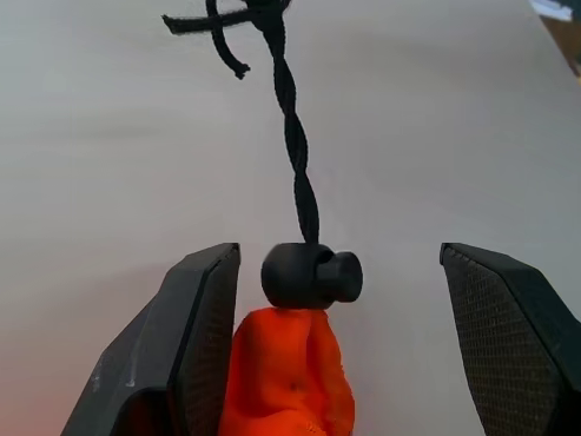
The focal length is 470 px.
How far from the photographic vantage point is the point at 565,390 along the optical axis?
5.9 centimetres

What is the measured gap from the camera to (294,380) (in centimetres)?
8.2

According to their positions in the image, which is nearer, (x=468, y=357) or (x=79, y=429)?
(x=79, y=429)

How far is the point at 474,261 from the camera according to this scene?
88mm

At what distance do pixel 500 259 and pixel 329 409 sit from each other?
42 millimetres

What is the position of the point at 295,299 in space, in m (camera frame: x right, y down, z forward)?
(0.001, 0.016, 0.090)

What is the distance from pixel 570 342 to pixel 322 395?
0.139ft

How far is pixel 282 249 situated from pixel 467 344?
41 mm

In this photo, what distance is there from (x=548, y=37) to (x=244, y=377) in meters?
0.254

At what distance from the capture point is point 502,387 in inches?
2.88

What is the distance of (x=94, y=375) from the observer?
6.7cm

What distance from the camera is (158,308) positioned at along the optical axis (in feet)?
0.262

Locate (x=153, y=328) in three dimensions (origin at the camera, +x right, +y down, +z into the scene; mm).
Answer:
(-22, 18, 75)

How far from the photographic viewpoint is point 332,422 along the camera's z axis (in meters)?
0.083

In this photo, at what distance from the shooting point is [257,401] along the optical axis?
79mm

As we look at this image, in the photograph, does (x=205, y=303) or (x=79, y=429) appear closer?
(x=79, y=429)

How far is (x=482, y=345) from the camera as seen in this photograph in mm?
82

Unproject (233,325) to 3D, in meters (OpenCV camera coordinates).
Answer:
(-0.012, 0.023, 0.100)

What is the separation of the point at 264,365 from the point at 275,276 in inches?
0.68
